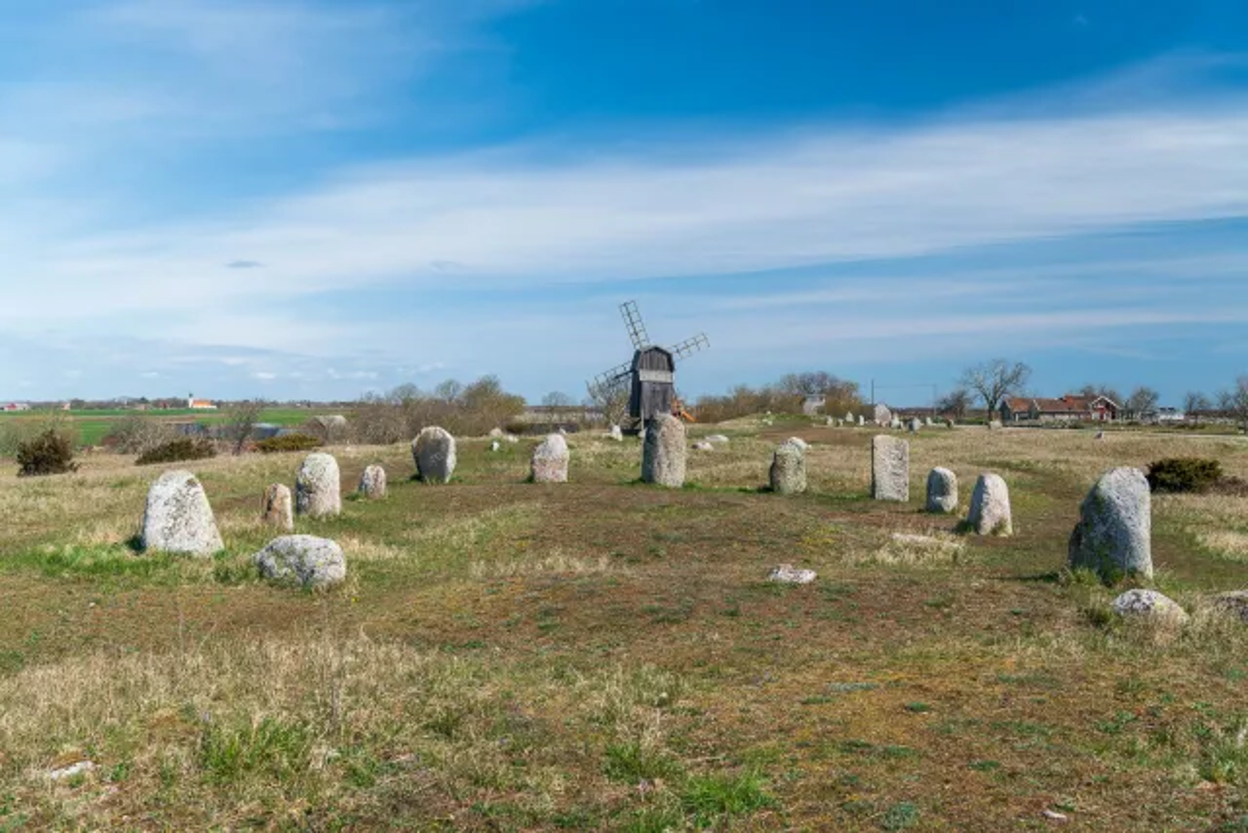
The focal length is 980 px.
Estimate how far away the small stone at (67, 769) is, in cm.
725.8
